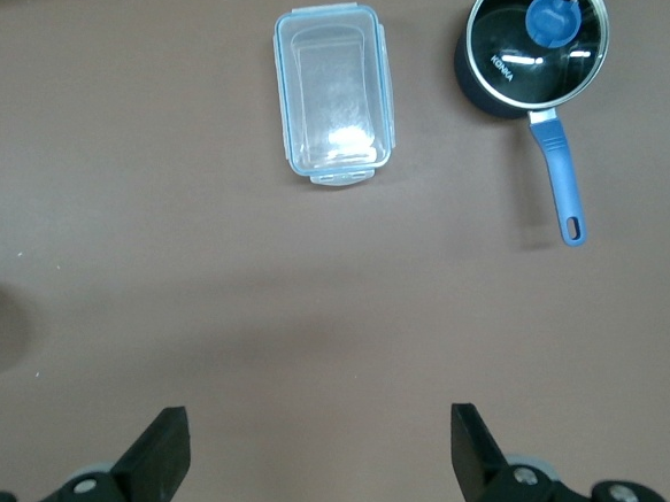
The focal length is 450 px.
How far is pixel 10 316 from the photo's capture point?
675 mm

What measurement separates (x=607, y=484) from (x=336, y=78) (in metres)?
0.547

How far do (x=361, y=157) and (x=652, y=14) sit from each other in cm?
45.2

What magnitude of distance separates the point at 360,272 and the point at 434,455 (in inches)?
11.89

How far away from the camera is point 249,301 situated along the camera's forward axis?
0.657m

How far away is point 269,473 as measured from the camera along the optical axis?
26.80 inches

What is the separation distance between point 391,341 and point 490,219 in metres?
0.228

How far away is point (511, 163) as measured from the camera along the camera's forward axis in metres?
0.622

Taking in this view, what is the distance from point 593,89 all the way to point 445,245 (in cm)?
30.0

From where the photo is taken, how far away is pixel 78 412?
2.248 feet

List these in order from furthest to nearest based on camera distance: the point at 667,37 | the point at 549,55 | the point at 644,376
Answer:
the point at 644,376 → the point at 667,37 → the point at 549,55

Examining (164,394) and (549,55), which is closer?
(549,55)

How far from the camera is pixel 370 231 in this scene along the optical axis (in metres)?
0.640

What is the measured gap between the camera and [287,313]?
2.153 feet

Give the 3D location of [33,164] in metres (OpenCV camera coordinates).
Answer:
(-0.435, -0.125, 0.653)

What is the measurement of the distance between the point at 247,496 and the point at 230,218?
42.8 centimetres

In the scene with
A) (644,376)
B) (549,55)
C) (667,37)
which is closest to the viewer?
(549,55)

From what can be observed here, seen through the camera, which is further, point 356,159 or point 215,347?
point 215,347

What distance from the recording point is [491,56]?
535 mm

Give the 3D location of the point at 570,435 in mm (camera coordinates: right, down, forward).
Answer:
(356, 280, 654)

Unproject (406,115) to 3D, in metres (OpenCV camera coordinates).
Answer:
(0.101, -0.191, 0.623)

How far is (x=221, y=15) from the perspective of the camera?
0.621 m

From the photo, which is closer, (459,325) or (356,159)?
(356,159)
